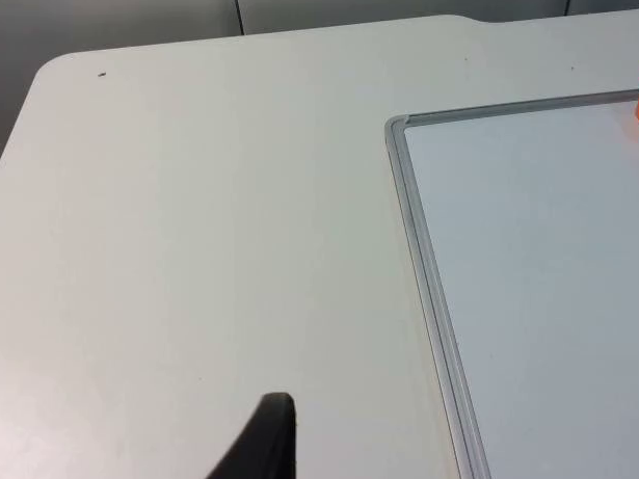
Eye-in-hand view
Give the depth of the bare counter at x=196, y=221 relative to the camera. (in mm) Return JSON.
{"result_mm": 541}
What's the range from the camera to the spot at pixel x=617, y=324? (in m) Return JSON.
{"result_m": 0.439}
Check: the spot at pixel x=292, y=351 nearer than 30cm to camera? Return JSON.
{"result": false}
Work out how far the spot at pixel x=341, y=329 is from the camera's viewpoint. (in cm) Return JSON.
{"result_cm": 45.5}
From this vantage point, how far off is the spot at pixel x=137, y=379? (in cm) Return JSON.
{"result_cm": 43.8}
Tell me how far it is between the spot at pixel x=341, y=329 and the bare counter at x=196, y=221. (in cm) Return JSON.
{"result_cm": 16.7}
